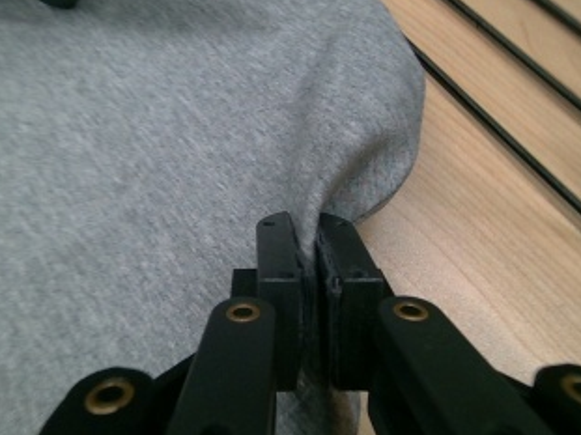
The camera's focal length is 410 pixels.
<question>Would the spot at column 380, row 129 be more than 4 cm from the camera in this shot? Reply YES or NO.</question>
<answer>YES</answer>
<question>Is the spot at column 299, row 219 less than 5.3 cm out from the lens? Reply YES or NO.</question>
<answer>NO</answer>
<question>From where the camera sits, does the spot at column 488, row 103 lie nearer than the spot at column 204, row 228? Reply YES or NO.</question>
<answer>NO</answer>
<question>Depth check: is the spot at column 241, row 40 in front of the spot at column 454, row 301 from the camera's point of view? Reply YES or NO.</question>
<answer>NO</answer>
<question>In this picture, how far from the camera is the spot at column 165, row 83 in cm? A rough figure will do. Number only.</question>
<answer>16</answer>
